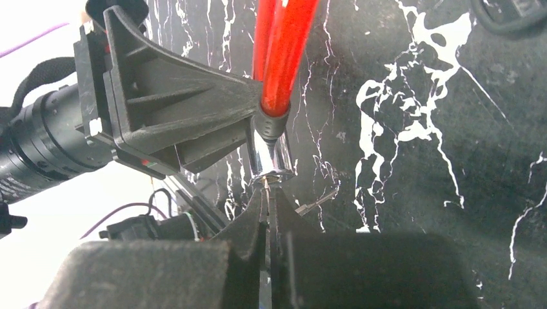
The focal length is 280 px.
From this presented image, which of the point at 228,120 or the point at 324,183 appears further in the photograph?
the point at 324,183

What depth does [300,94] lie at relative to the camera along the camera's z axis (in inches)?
8.99

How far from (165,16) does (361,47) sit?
1.201 feet

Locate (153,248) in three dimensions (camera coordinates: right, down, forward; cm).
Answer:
(-1.4, 1.1, 3.3)

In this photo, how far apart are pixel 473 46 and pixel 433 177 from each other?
69mm

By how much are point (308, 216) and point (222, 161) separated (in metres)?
0.165

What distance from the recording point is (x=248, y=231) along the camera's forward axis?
0.086m

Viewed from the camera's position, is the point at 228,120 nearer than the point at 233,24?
Yes

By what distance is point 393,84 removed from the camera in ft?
0.539

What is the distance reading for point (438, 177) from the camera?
15.5 cm

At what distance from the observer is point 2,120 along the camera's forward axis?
0.568 ft

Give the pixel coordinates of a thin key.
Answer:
(266, 187)

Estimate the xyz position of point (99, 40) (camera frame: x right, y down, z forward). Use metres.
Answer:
(-0.111, -0.074, 0.175)

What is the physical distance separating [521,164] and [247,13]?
239 mm

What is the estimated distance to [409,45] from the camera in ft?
0.499

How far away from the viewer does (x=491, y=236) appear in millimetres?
140

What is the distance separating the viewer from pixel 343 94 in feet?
0.638

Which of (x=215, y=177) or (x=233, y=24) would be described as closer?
(x=233, y=24)
